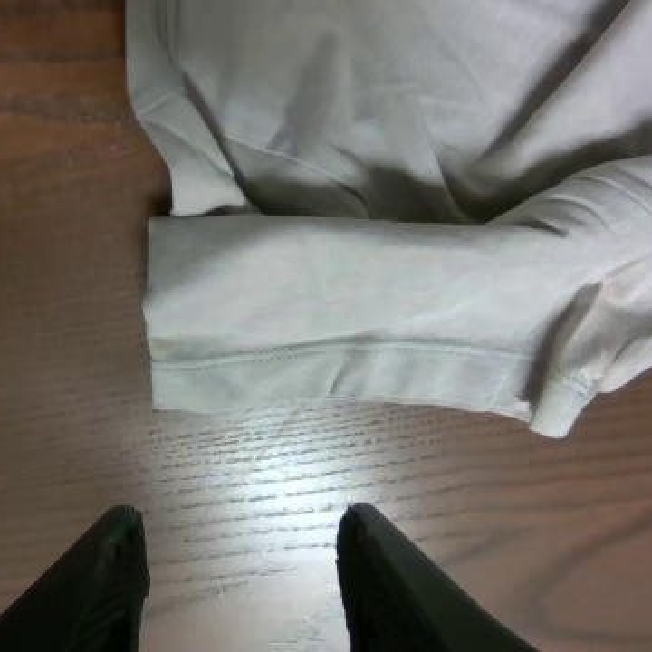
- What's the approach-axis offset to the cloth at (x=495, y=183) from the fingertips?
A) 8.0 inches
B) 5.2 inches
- B
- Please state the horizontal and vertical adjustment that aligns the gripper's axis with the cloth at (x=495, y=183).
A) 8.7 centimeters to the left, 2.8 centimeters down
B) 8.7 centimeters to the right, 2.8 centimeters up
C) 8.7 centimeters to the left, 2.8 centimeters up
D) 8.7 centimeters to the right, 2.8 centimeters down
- B
